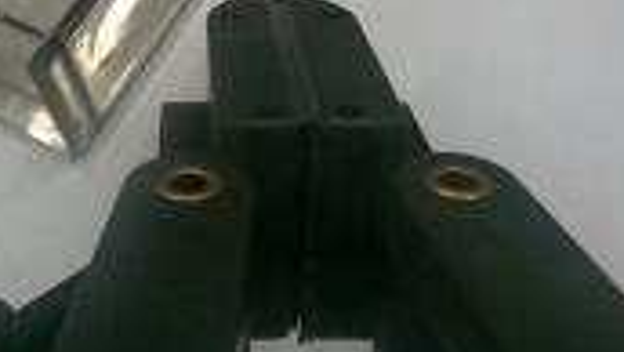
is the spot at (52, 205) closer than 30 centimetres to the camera yes
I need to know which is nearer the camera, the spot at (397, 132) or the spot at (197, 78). Between the spot at (397, 132) and the spot at (197, 78), the one closer to the camera is the spot at (397, 132).
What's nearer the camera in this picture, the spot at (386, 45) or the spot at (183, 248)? Comparing the spot at (386, 45) with the spot at (183, 248), the nearer to the camera is the spot at (183, 248).
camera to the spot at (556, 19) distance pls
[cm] The range from the camera to the spot at (556, 19) is 14.5 centimetres.
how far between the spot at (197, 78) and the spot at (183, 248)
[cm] The real-world distance between the spot at (197, 78) and the spot at (183, 248) is approximately 8.1 centimetres.
